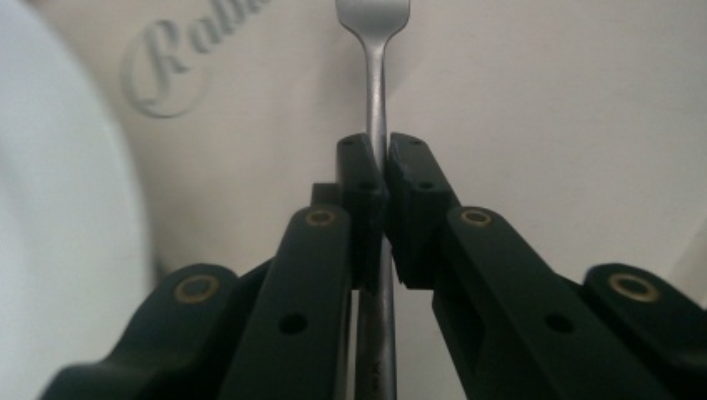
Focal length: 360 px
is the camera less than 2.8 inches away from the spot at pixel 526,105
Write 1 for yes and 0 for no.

0

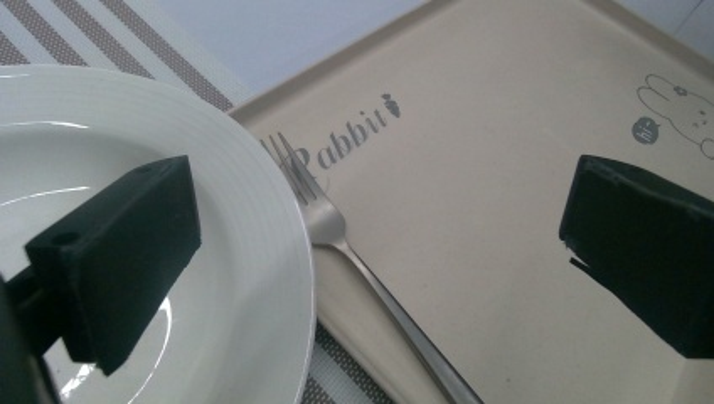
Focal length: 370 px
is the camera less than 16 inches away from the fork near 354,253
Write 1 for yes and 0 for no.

1

